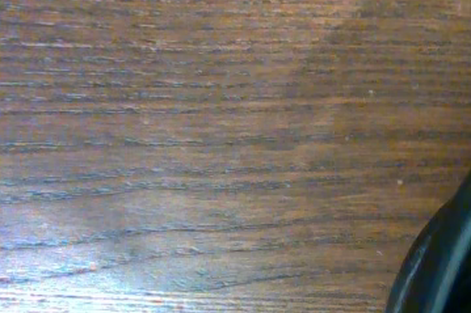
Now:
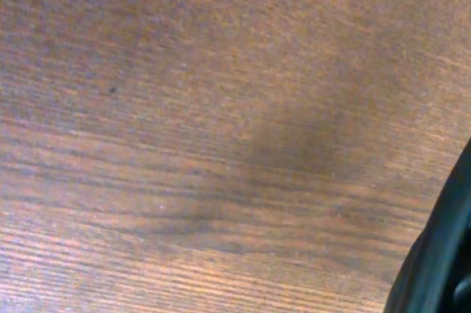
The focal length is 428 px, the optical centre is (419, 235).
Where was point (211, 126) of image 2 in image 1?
[84, 33]
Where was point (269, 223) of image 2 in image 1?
[259, 221]
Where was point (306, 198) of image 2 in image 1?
[321, 156]
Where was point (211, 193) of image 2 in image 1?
[131, 181]
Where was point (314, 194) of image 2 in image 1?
[336, 145]
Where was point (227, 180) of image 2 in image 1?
[153, 147]
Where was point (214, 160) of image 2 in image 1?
[114, 110]
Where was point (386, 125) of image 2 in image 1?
out of view
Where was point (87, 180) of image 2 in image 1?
out of view
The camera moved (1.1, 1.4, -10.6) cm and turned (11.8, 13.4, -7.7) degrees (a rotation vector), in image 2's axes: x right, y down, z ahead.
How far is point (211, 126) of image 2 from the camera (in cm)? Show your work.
In image 1: (84, 33)
Lens distortion: too large to triangulate
Estimated depth ≈ 17.5 cm
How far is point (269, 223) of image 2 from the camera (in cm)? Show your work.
In image 1: (259, 221)
Lens distortion: small
Without the rotation = (259, 221) rotated by (-11.8, -13.4, 7.7) degrees = (127, 282)
Disparity in x = 127 − 269 = -142 px
Pixels from centre = 127 − 419 = -292 px
Depth = (focal length × move right − pixels from centre × move ahead) ÷ disparity = (428 × 1.1 − (-292) × (-10.6)) ÷ (-142) = (470.8 − 3095.2) ÷ (-142) = -2624.4 ÷ (-142) = 18.5 cm
